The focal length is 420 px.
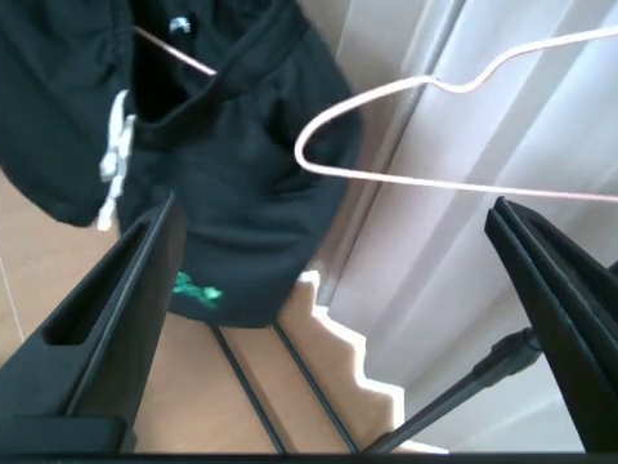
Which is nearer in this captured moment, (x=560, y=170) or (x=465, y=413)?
(x=560, y=170)

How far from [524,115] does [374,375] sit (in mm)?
824

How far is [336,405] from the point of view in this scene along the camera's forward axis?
1090 mm

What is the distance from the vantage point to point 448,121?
0.673 meters

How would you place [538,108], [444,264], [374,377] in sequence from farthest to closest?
[374,377]
[444,264]
[538,108]

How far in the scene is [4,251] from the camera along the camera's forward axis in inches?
47.43

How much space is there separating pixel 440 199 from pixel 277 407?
26.70 inches

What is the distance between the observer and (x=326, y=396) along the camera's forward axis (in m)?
1.099

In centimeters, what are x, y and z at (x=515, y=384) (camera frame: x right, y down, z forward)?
(42.3, 31.3, 84.1)

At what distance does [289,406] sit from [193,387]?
252 millimetres

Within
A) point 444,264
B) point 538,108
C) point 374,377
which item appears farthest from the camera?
point 374,377

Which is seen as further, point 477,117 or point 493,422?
point 493,422

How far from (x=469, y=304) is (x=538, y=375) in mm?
176

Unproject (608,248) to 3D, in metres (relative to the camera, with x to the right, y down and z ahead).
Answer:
(0.404, 0.022, 0.553)

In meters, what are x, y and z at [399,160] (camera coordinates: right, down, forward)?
(0.178, -0.140, 0.814)

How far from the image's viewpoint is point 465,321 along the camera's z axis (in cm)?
85.8

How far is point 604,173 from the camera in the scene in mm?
512

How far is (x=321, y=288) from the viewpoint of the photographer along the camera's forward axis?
1.269 m

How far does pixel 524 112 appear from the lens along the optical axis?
0.562 meters

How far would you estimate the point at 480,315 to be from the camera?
32.07 inches

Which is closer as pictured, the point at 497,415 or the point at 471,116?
the point at 471,116

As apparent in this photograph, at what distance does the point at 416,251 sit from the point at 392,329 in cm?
31.7

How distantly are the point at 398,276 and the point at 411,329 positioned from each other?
0.161m
